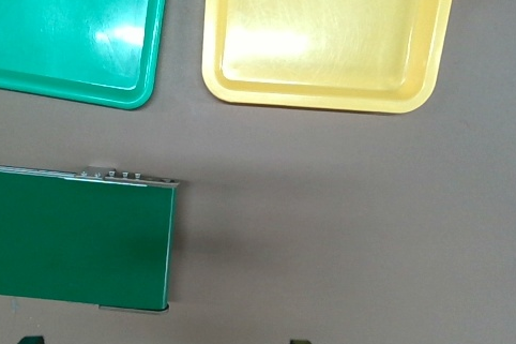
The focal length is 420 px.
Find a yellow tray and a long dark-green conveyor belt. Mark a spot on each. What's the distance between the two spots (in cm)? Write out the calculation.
Yellow tray: at (330, 20), depth ≈ 47.5 cm
Long dark-green conveyor belt: at (15, 230), depth ≈ 47.0 cm
Gap across the image ≈ 43.4 cm
Depth gap = 47.5 − 47.0 = 0.5 cm
Distance = √(gap across the image² + depth gap²) = √(43.4² + 0.5²) = 43.4 cm
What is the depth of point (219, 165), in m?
0.519
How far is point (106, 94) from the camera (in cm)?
48.3
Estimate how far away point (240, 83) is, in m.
0.489
